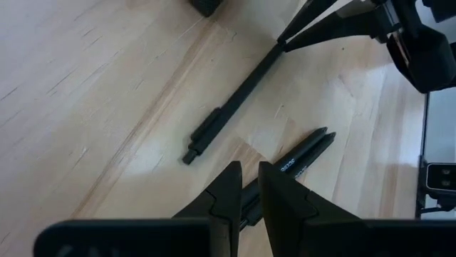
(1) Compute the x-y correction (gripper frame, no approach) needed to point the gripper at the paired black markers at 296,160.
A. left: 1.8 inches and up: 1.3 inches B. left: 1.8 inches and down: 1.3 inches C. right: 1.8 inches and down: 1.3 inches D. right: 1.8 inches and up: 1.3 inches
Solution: C.
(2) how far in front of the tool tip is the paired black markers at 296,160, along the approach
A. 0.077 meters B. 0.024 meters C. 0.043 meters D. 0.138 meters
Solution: A.
